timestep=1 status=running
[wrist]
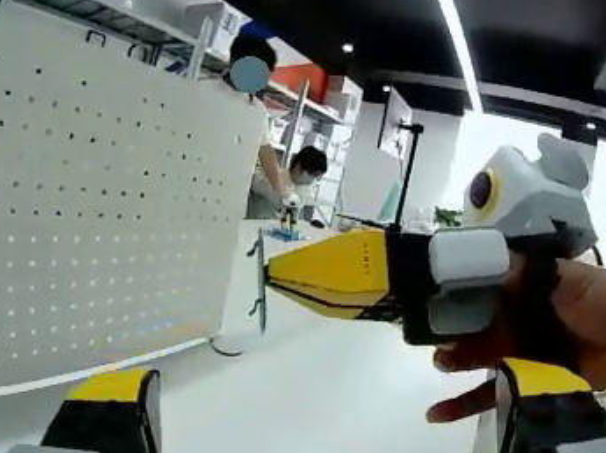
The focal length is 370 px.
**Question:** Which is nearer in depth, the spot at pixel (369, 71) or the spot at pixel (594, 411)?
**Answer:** the spot at pixel (594, 411)

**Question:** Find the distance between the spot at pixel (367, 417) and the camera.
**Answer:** 45.1 centimetres

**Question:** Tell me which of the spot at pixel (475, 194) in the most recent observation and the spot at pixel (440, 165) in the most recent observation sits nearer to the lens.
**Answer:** the spot at pixel (475, 194) in the most recent observation

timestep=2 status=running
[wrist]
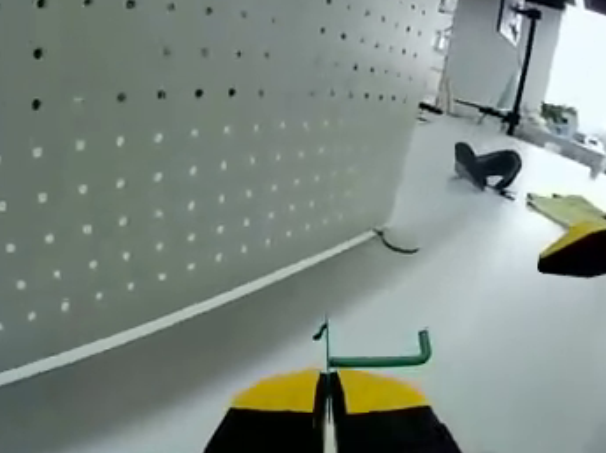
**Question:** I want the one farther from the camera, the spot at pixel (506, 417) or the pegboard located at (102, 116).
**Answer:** the spot at pixel (506, 417)

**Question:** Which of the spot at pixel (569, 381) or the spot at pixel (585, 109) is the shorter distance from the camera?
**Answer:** the spot at pixel (569, 381)

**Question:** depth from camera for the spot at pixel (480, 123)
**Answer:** 179.9 centimetres

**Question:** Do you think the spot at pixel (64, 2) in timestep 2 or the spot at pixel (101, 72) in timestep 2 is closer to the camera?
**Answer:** the spot at pixel (64, 2) in timestep 2

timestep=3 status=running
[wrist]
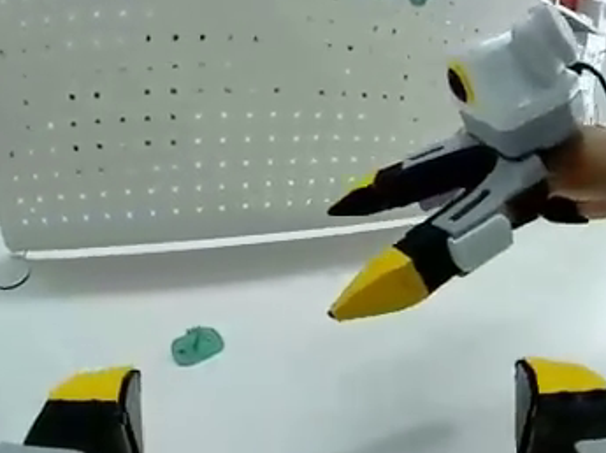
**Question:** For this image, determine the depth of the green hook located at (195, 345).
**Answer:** 28.0 centimetres

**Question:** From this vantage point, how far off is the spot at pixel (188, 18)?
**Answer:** 29.1 centimetres

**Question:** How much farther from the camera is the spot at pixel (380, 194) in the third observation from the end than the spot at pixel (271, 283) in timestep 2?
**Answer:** 477.0 centimetres

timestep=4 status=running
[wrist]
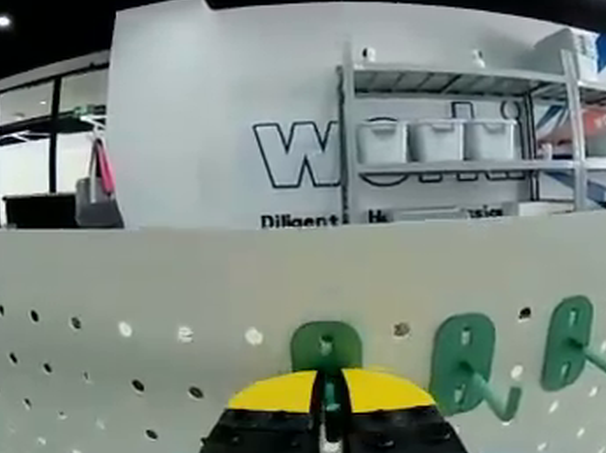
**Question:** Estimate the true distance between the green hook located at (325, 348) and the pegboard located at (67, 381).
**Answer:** 12.0 centimetres

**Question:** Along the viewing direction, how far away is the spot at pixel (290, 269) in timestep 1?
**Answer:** 14.8 centimetres

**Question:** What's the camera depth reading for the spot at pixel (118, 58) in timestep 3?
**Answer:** 28.7 centimetres

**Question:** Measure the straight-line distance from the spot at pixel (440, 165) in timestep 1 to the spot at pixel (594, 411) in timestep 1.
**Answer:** 546.3 centimetres

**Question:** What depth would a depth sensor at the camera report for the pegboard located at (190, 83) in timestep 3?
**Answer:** 32.4 centimetres

